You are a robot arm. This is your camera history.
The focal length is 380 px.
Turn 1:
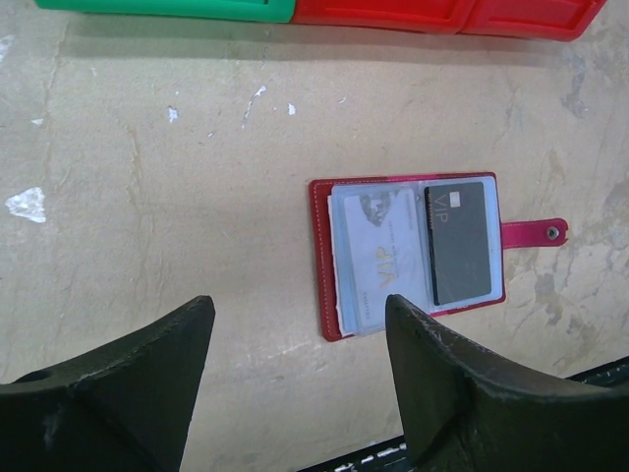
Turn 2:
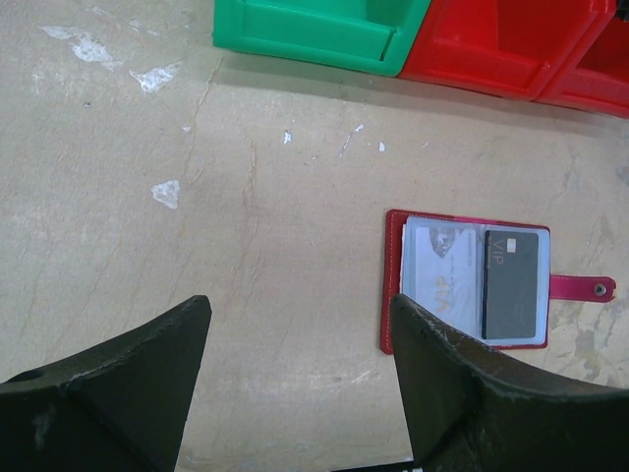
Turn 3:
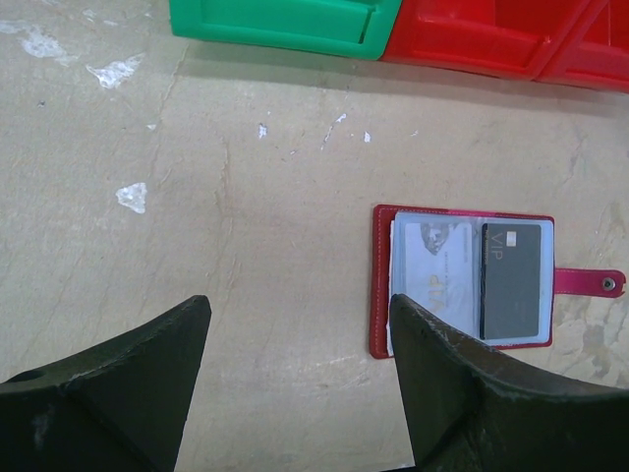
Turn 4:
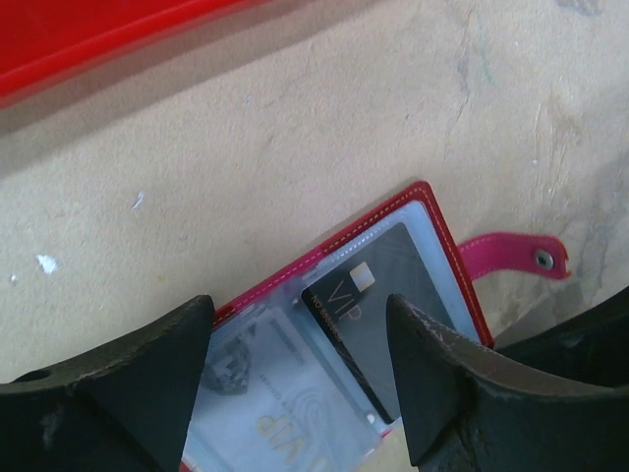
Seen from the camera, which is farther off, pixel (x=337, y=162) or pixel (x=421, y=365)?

Pixel (x=337, y=162)

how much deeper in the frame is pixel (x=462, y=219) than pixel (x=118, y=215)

2.1 inches

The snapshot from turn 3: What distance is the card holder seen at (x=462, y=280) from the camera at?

10.7 inches

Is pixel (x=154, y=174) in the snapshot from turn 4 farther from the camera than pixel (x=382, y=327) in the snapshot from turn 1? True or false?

False

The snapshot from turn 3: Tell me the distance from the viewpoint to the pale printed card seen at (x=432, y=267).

10.4 inches

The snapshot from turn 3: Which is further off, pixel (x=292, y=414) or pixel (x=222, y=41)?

Pixel (x=292, y=414)

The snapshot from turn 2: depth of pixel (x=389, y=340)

10.8 inches

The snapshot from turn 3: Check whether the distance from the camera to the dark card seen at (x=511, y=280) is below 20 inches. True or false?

True

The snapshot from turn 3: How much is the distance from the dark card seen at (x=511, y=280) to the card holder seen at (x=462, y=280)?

1.7 inches

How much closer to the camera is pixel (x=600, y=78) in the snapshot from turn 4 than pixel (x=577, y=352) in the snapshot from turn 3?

4.4 inches

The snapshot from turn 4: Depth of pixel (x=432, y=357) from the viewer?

3.6 inches

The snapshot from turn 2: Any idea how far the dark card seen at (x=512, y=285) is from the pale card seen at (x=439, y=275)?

2.7 inches

